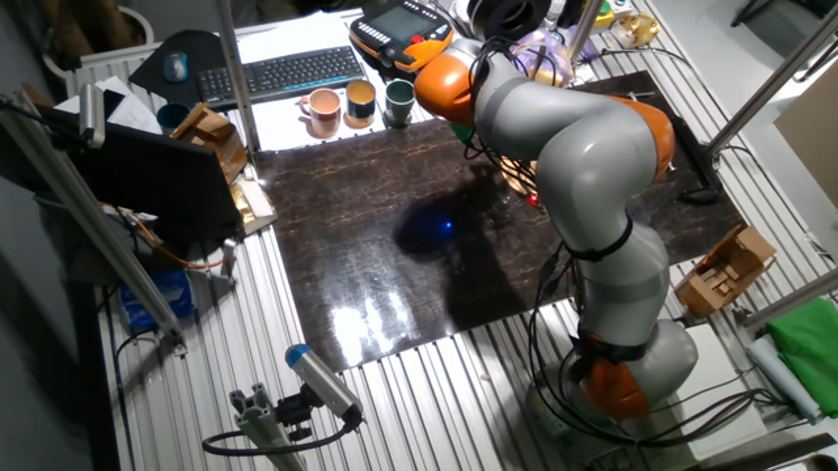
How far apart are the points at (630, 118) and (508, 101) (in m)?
0.20
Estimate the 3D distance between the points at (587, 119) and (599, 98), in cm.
6.3
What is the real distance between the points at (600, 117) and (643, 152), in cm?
7.9
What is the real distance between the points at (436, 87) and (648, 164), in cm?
43.0
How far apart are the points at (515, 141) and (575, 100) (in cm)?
11.2
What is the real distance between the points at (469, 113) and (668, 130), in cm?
40.6
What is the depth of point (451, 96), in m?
1.09
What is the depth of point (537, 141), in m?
0.95
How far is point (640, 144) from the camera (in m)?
0.81
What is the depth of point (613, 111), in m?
0.85
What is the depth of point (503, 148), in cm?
98.5
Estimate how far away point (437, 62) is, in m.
1.11
